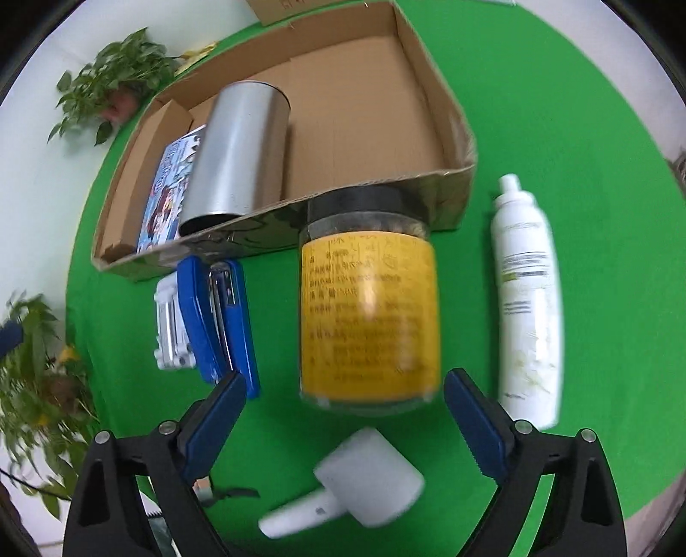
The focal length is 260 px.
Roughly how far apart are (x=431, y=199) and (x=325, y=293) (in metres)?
0.09

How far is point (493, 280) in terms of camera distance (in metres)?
0.18

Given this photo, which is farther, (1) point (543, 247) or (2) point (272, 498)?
(2) point (272, 498)

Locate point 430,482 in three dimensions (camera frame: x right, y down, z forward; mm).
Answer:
(75, 157, 165)

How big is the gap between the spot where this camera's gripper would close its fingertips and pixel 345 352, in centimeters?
0.7

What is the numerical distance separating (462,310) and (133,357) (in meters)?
0.44

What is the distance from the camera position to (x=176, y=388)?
26.1 centimetres

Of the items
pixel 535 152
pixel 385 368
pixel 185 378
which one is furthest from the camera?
pixel 185 378

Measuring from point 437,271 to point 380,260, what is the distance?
3.47 inches

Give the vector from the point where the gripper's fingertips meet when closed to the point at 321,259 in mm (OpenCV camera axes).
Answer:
(-11, -53, 9)

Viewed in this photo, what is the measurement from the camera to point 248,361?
225 millimetres

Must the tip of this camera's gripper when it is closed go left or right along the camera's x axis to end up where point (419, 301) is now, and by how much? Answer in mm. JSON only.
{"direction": "right", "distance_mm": 40}

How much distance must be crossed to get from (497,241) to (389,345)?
12.2cm

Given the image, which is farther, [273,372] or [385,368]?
[273,372]

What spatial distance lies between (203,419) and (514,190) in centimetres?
24.1

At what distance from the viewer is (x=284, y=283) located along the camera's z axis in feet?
0.78

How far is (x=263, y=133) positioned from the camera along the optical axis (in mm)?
209

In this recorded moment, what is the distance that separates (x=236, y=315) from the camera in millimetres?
233

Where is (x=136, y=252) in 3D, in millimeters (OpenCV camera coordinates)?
(-268, -51, 267)

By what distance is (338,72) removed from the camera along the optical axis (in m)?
0.27

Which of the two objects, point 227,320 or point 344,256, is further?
point 227,320

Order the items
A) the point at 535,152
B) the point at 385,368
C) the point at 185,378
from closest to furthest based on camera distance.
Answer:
the point at 385,368 → the point at 535,152 → the point at 185,378

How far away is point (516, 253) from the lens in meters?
0.15

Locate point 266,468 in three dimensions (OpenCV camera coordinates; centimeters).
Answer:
(-7.4, 17.7, 21.2)

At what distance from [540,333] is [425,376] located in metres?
0.09

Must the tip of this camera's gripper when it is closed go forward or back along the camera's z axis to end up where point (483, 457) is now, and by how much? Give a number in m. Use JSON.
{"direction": "back", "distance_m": 0.063}

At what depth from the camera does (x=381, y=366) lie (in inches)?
4.85
